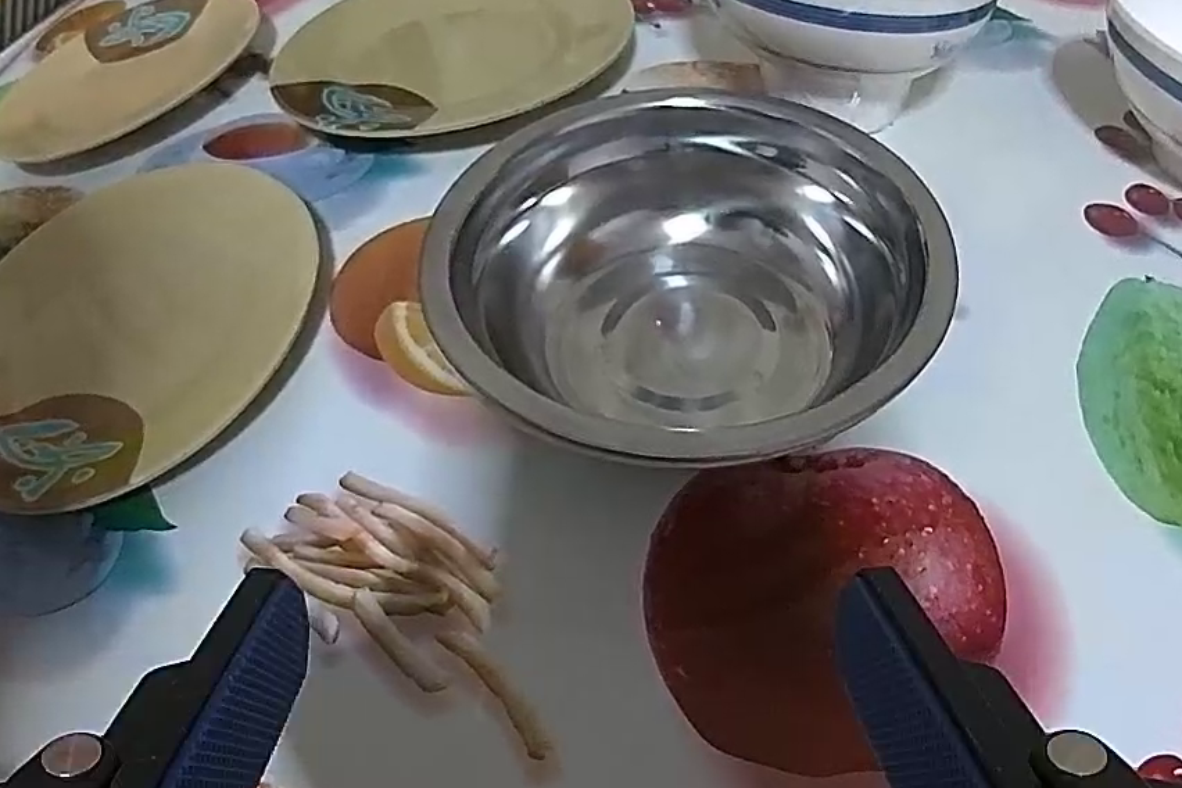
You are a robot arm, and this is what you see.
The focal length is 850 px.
The steel bowl at (654, 279) is placed, relative to the far-middle plate at (462, 47), to the right in this shot.
Sliding the far-middle plate at (462, 47) over to the steel bowl at (654, 279) would move it in the image in this vertical direction: down.
